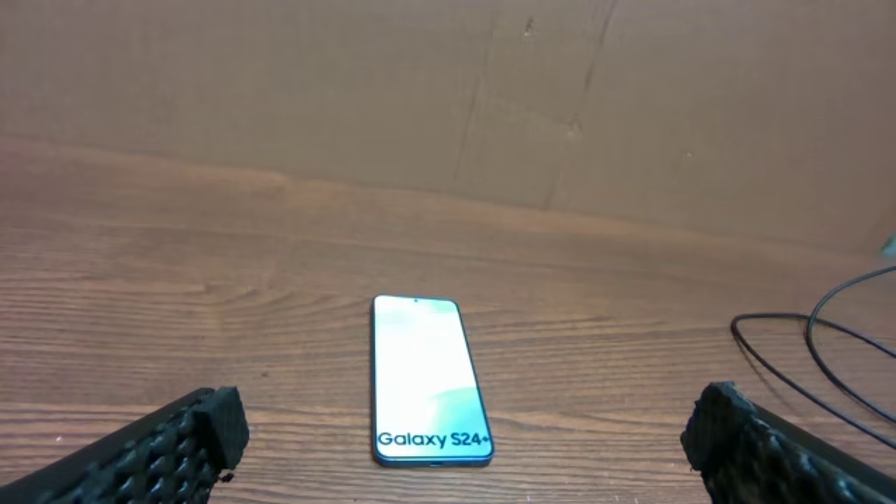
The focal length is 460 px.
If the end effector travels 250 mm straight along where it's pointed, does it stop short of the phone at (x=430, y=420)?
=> No
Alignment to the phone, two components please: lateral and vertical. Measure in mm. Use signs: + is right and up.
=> [-12, -150]
